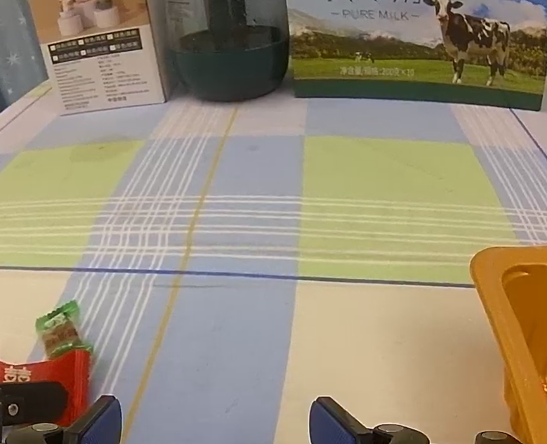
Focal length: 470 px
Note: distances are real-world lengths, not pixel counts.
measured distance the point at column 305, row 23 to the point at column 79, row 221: 28.4 cm
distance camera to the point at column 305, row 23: 44.2 cm
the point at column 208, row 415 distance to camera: 21.0 cm
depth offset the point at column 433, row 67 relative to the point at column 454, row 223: 14.0 cm
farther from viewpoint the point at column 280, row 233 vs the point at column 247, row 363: the point at column 280, row 233
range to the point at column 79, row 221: 34.1 cm
